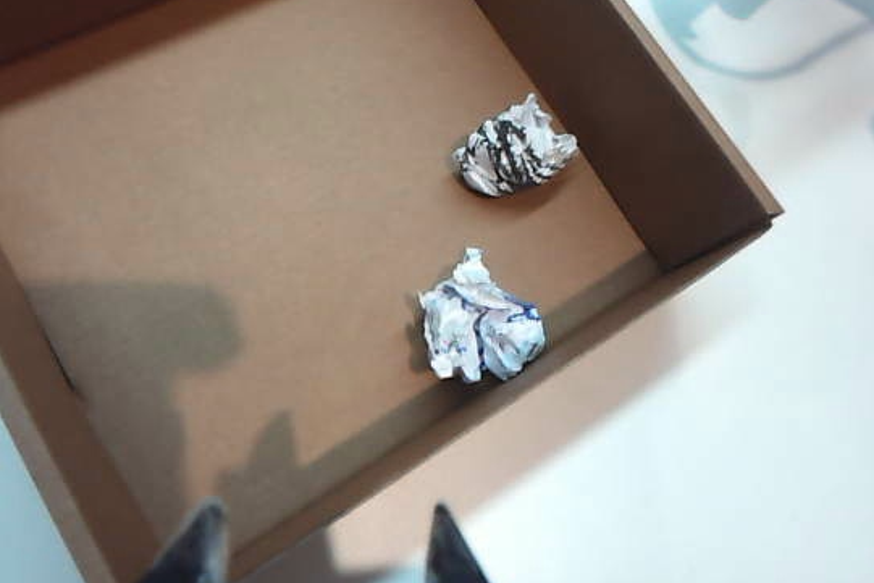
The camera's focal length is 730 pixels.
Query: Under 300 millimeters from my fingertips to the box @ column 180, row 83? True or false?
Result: True
